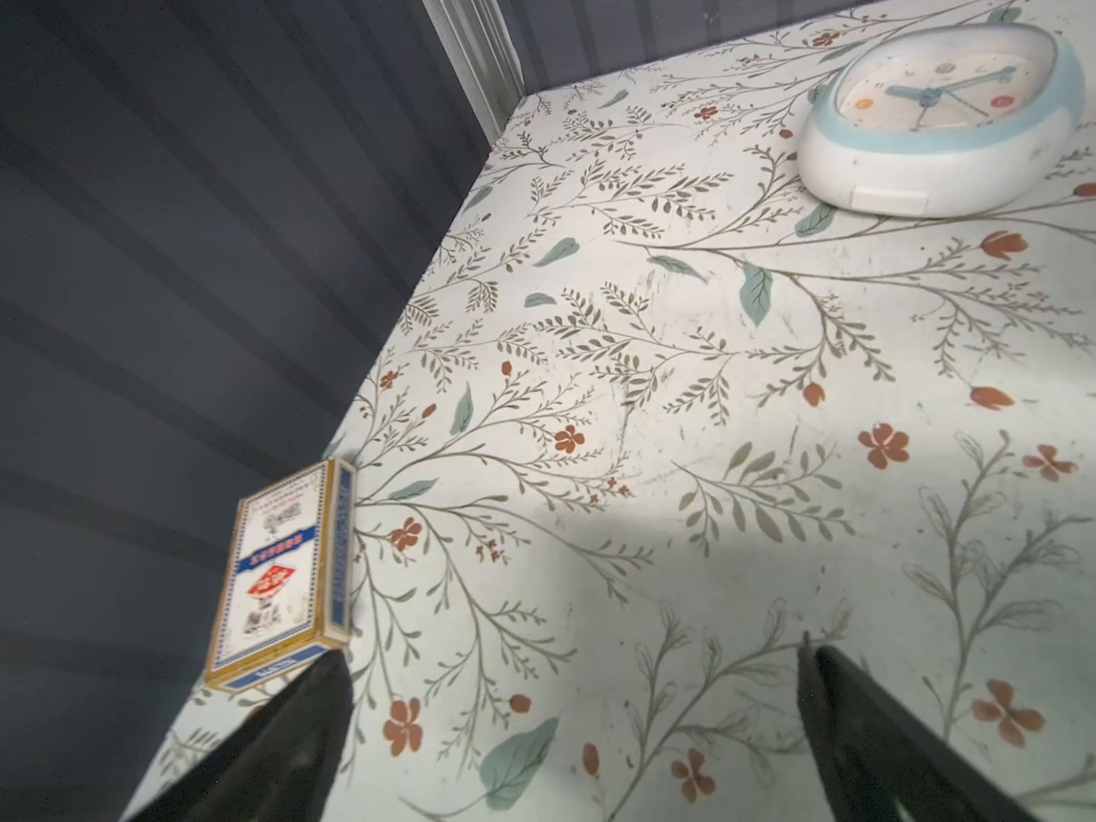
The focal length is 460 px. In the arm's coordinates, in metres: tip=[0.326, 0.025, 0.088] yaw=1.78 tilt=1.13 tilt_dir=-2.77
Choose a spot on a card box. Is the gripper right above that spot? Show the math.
Card box: at (285, 568)
Where the gripper would land: (650, 716)
Gap right in the image ≈ -0.165 m
Gap up in the image ≈ 0.062 m
Image right, in the arm's axes = (cos(yaw), sin(yaw)) = (cos(1.78), sin(1.78)) = (-0.208, 0.978)
Image up, in the arm's axes = (-sin(yaw), cos(yaw)) = (-0.978, -0.208)
Move = gap right × image right + gap up × image up = -0.165 × (-0.208, 0.978) + 0.062 × (-0.978, -0.208) = (-0.026, -0.174) m
New position = tip + move = (0.326, 0.025) + (-0.026, -0.174) = (0.300, -0.149) m
Distance to move = √((-0.026)² + (-0.174)²) = 0.176 m
Lined up (within 0.02 m)? 0.176 ≥ 0.02, so no
